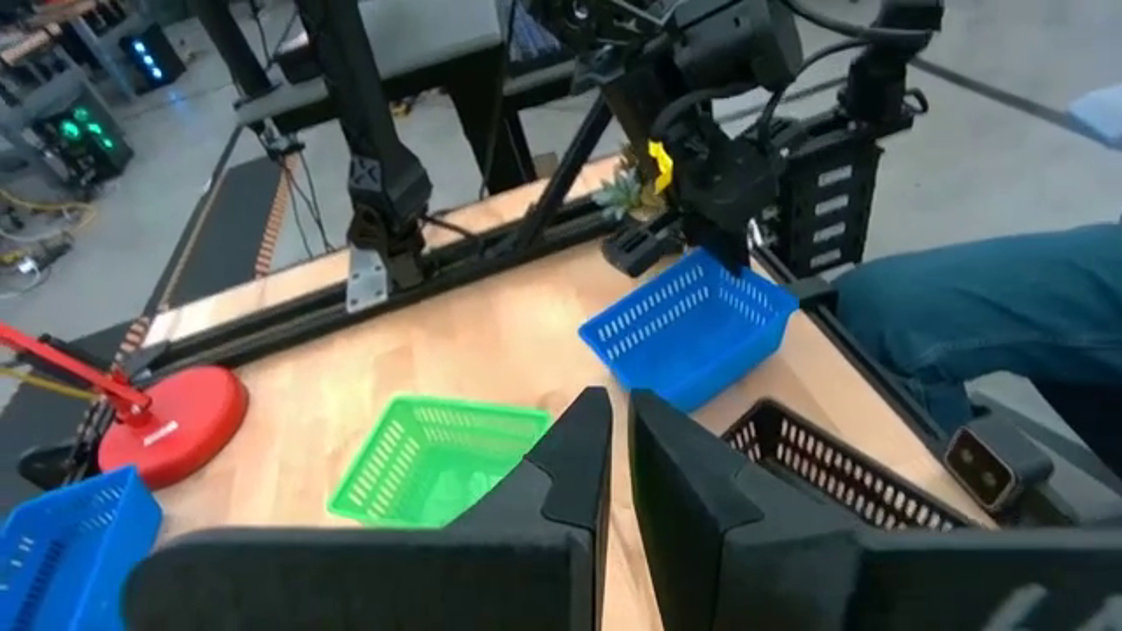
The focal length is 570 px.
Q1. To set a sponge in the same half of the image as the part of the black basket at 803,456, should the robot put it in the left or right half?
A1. right

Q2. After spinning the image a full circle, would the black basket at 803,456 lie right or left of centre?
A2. right

